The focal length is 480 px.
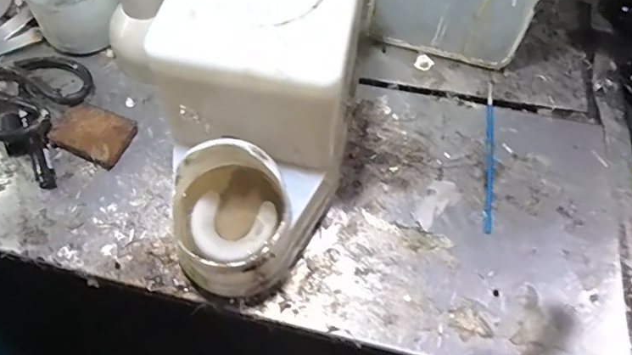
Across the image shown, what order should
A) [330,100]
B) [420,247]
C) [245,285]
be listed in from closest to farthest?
[330,100]
[245,285]
[420,247]

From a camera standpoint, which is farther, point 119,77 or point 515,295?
point 119,77

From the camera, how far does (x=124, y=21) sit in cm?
43.8

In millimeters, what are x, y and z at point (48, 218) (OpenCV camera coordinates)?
(-231, 35, 407)

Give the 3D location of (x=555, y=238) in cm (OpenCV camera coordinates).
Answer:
(19.3, 4.8, 41.7)

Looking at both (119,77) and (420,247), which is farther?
(119,77)

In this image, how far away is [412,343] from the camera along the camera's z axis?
0.378m

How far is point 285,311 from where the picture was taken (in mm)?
381

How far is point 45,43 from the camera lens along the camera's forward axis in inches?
19.34

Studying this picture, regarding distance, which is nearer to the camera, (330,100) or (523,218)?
(330,100)

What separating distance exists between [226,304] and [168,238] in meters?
0.074

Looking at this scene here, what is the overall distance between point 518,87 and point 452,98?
67mm

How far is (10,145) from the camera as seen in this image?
1.406 feet

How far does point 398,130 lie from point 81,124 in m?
0.300

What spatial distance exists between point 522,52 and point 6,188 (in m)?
0.516

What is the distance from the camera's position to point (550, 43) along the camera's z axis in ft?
1.683

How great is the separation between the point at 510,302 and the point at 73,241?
35.4 centimetres

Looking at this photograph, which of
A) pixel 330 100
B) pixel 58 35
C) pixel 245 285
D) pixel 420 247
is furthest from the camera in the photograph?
pixel 58 35

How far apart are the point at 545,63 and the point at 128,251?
0.438 m

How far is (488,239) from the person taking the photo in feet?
1.360

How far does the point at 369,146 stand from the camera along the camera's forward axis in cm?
44.7

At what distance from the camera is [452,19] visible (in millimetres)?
467

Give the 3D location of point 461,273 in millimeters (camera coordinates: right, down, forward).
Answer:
(113, 74, 401)
